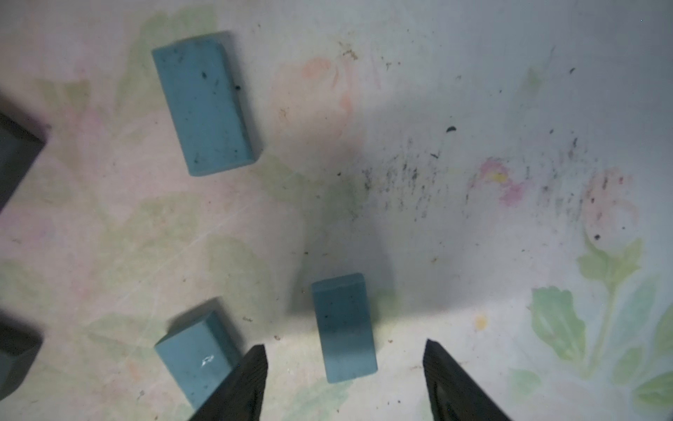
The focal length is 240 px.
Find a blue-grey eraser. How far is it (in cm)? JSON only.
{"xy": [197, 351], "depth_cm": 10.4}
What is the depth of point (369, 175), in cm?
11.1
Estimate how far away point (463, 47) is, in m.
0.108
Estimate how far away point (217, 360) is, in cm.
10.5
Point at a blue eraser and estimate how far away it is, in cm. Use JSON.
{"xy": [340, 294], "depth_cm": 10.7}
